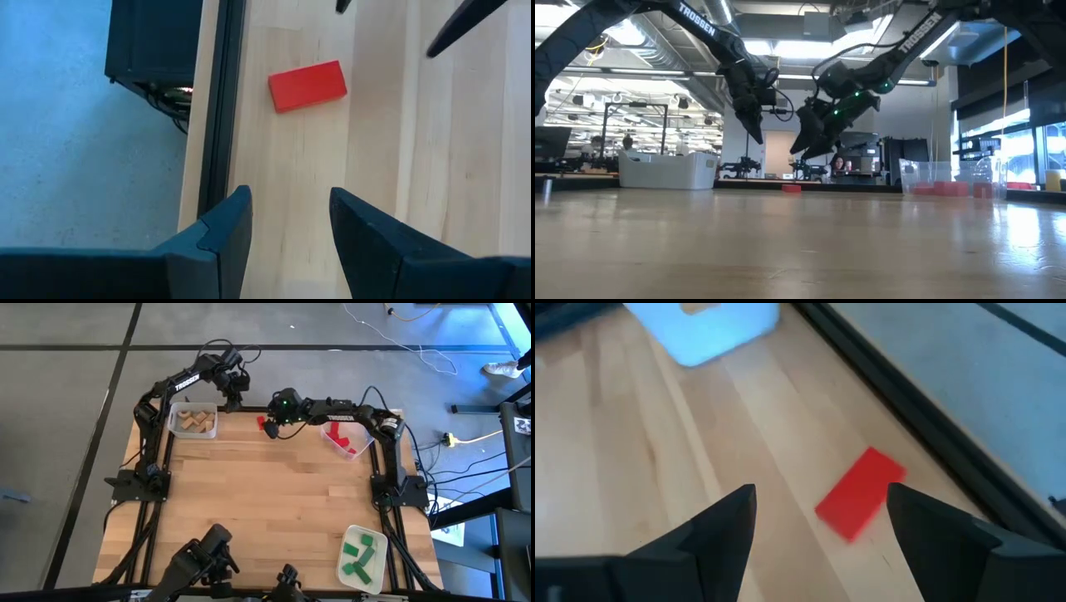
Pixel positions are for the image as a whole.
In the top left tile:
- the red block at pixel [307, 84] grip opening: 3.2 centimeters.
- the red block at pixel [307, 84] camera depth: 22.0 centimeters.
